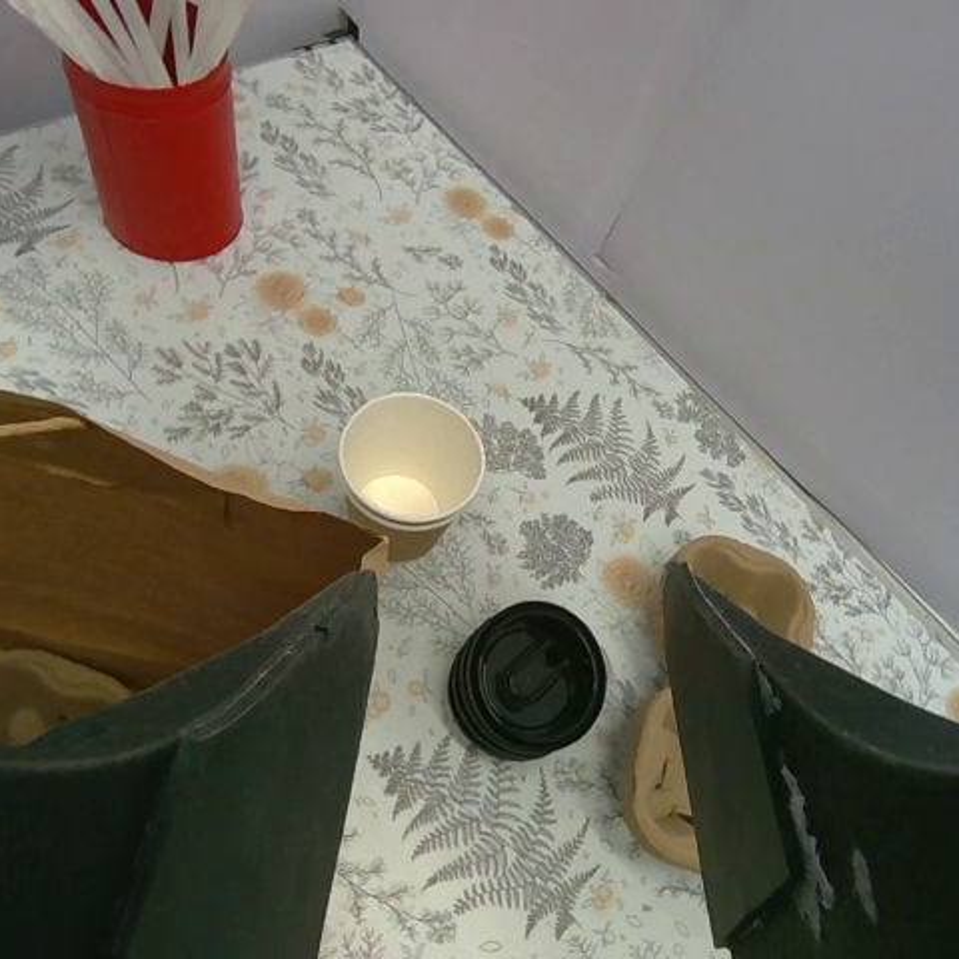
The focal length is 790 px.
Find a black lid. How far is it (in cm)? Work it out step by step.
Pixel: (530, 674)
Opposite edges: (454, 711), (600, 650)
Size in the image = √((600 − 454)² + (711 − 650)²) = 158 px
Real size ≈ 9.7 cm
Distance from the camera = focal length × real size / size in the image = 790 × 9.7 / 158 = 48.5 cm
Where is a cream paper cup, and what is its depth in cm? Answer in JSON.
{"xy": [414, 464], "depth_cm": 53.4}
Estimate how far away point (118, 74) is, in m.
0.49
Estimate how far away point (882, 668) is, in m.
0.61
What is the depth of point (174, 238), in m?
0.60
